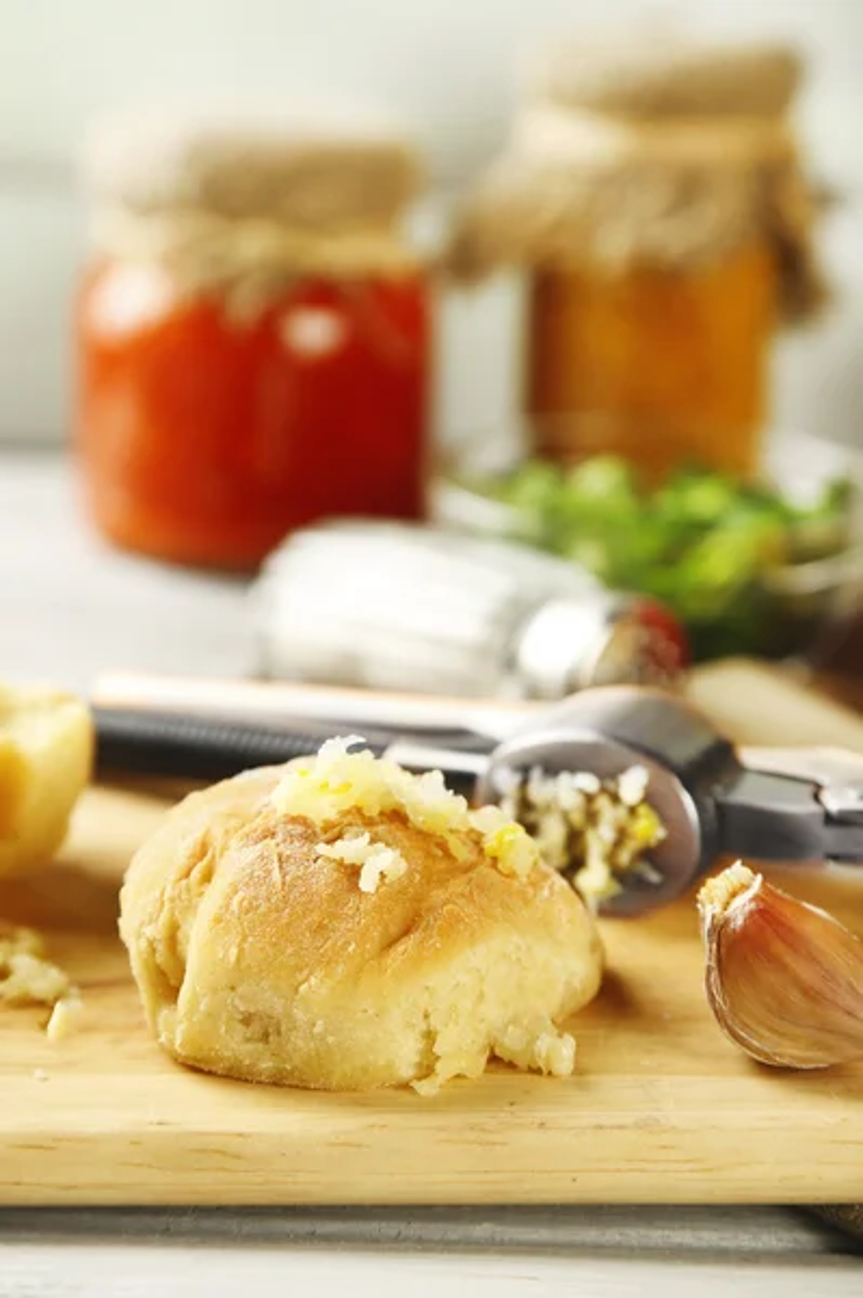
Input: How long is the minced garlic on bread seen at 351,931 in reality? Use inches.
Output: 2.5 in
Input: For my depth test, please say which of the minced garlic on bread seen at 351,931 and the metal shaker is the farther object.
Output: The metal shaker
